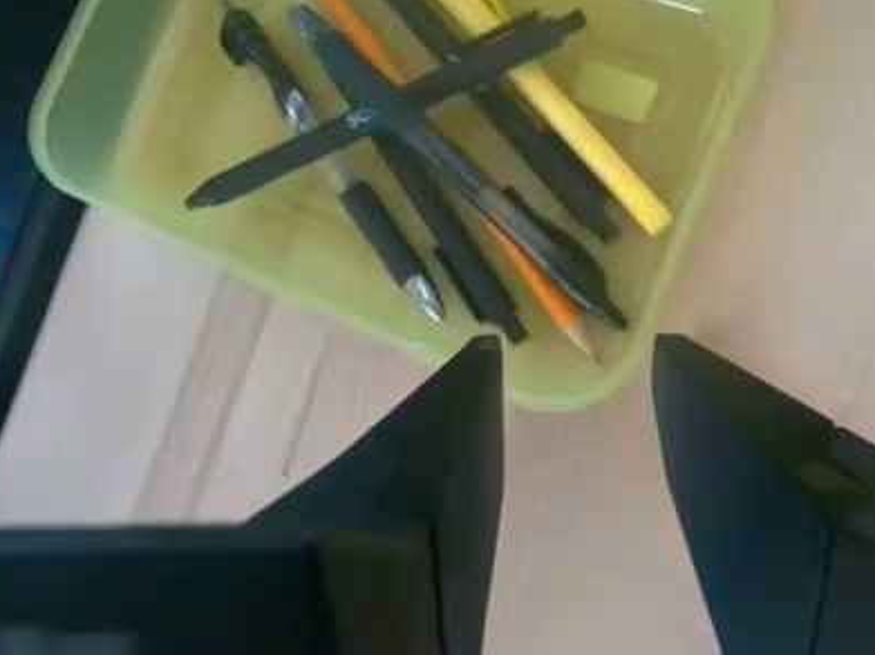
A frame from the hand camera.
Seen from the camera, does reaching the black pen at (249,48) from its left put the hand between the yellow pen at (473,7) and the black pen at (249,48)?
Options: yes | no
Answer: no
Seen from the camera, does reaching the black pen at (249,48) from its right put the hand between the yellow pen at (473,7) and the black pen at (249,48)?
Options: no | yes
Answer: yes
